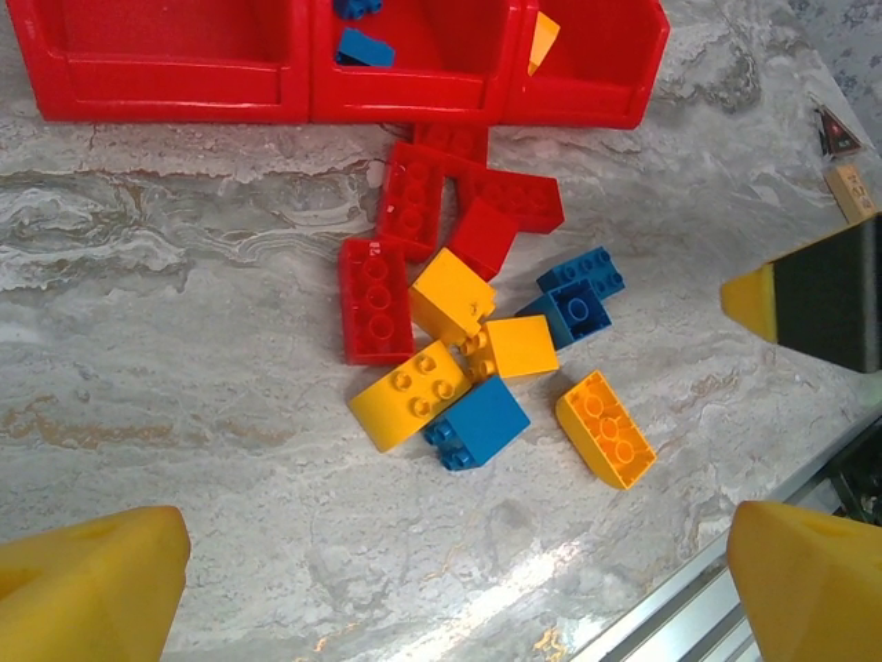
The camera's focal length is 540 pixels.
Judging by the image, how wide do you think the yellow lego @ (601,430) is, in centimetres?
approximately 3.7 cm
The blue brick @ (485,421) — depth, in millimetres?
approximately 272 mm
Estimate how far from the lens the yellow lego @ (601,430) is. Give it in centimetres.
approximately 31.0 cm
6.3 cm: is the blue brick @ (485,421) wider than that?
no
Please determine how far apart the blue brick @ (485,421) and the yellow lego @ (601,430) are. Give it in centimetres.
approximately 8.0 cm
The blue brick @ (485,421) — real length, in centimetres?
approximately 5.0 cm
